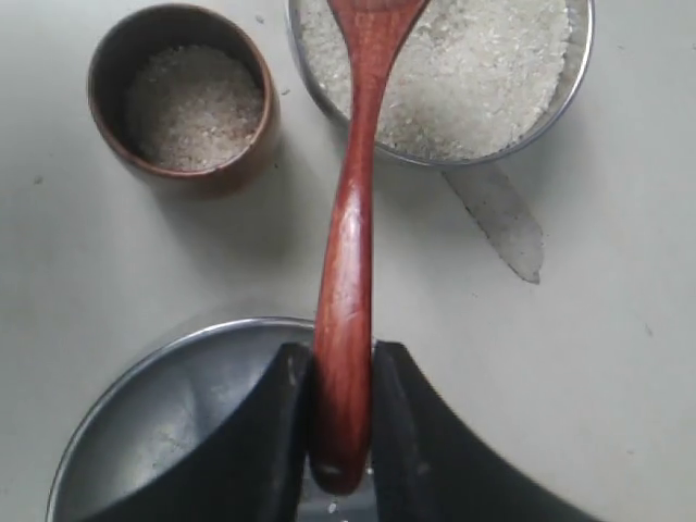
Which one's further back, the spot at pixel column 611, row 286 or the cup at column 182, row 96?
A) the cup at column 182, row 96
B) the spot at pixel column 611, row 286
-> B
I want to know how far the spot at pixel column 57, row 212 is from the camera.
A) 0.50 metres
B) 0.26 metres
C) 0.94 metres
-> B
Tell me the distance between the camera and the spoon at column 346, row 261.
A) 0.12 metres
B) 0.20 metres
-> A
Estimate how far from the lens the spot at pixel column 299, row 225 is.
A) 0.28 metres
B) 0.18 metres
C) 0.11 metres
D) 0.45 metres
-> A
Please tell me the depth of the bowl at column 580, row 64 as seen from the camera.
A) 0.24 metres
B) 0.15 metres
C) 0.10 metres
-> A
